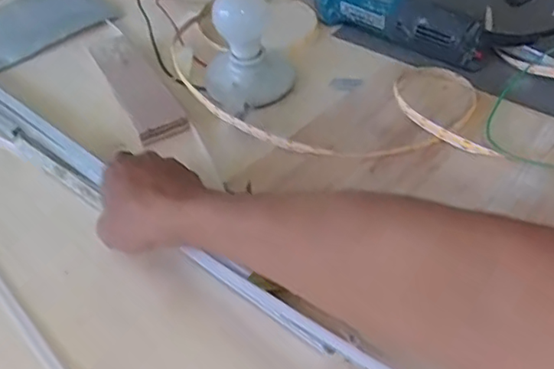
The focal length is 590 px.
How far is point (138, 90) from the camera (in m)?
0.65
